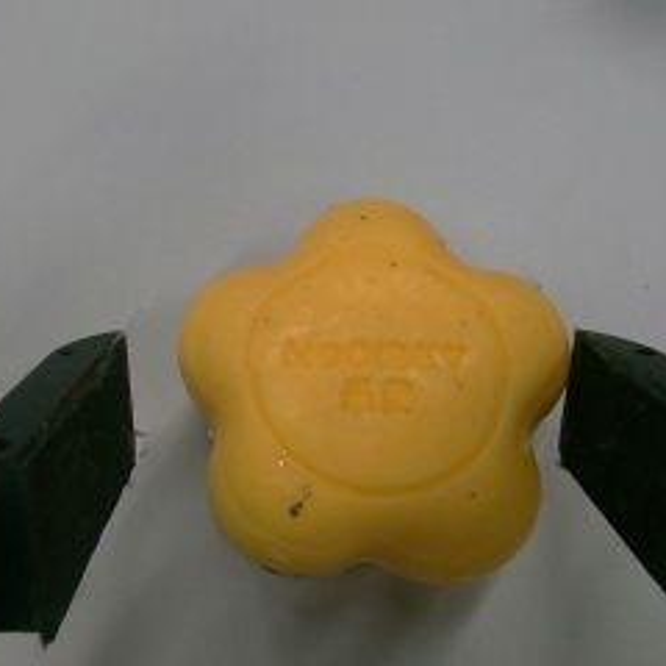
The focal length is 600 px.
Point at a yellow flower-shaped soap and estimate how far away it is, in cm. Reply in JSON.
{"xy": [376, 356], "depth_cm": 9.1}
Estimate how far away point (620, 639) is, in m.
0.11
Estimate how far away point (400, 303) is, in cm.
9.3
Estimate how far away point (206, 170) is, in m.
0.14
